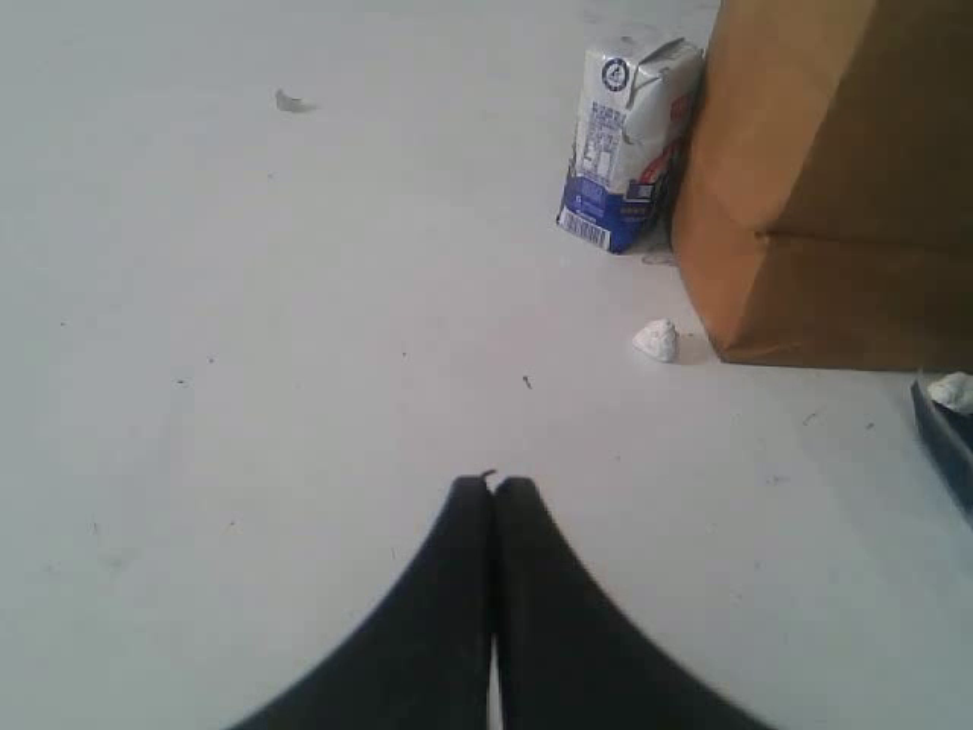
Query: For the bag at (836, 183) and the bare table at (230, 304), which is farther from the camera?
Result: The bare table
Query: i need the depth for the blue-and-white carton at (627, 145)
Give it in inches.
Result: 14.3 inches
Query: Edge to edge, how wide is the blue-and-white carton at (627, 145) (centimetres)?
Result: 5.0 centimetres
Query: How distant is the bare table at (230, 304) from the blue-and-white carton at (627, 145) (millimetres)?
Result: 202 millimetres
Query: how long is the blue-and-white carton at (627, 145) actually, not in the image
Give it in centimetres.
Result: 10.6 centimetres
